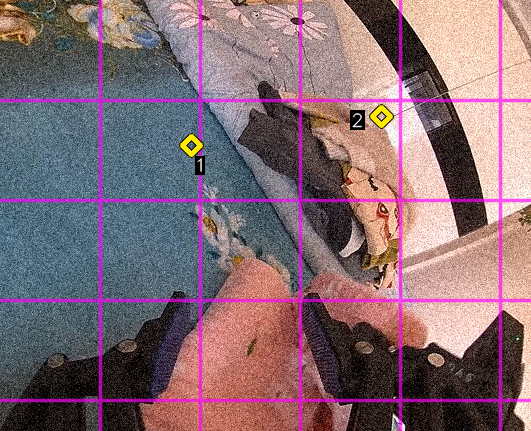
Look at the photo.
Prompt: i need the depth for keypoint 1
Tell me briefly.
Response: Approximately 34.7 cm.

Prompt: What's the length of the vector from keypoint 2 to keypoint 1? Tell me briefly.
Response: It's about 153.0 cm.

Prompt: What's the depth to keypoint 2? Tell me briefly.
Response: It's about 147.6 cm away.

